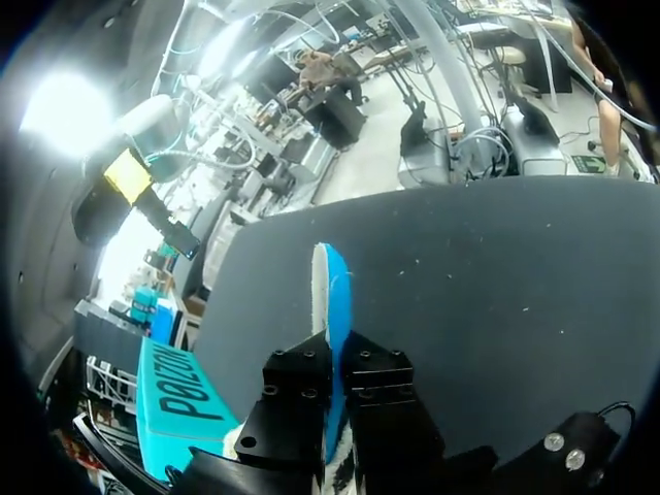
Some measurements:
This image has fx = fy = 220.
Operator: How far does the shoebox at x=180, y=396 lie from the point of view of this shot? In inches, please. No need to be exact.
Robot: 9
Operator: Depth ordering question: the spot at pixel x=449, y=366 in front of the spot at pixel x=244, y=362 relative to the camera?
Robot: yep
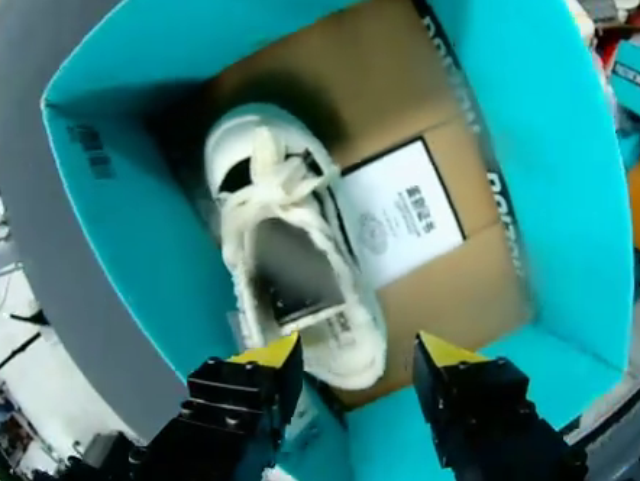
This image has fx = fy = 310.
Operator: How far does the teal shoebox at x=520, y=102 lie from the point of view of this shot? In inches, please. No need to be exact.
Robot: 6
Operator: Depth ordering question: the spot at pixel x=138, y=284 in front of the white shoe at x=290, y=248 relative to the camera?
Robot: yep
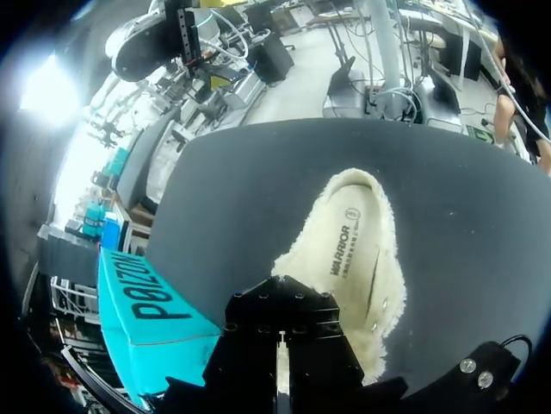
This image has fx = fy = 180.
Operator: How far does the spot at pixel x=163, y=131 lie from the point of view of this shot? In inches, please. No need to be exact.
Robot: 33
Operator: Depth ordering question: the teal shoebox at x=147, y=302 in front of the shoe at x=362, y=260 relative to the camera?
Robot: nope
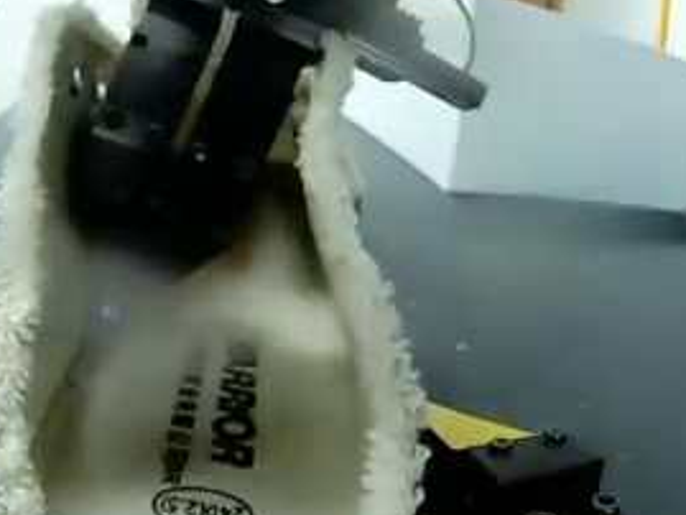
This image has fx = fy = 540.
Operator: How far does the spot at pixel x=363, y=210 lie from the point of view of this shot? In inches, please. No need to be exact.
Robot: 13
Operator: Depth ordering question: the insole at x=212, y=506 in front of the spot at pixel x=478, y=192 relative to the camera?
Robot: yep
